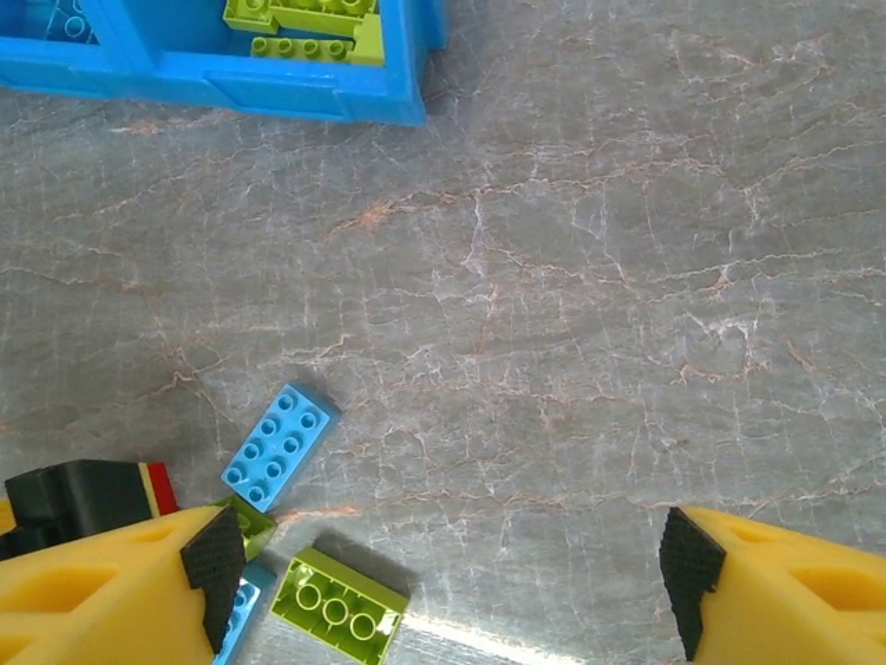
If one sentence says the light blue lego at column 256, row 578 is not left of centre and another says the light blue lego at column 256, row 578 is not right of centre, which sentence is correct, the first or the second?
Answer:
the second
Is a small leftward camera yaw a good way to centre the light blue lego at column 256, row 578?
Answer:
yes
